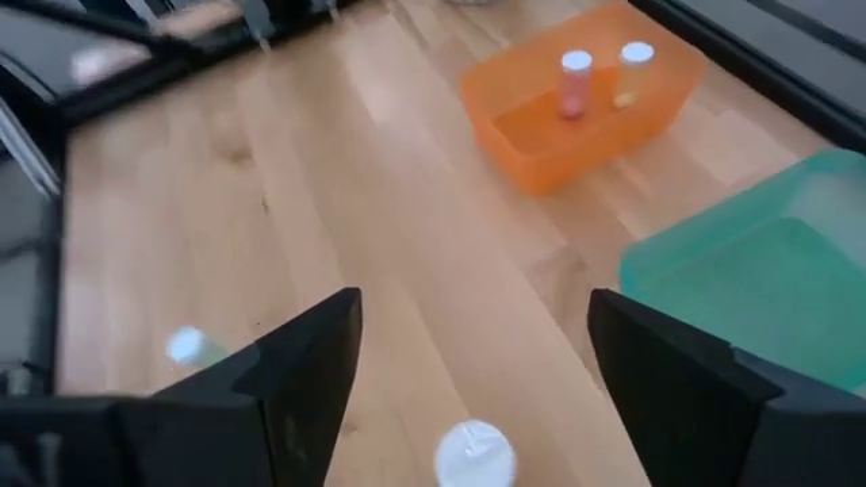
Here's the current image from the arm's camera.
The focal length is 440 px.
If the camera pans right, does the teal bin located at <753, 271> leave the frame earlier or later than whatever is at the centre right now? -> later
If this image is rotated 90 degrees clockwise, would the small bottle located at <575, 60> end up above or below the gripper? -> below
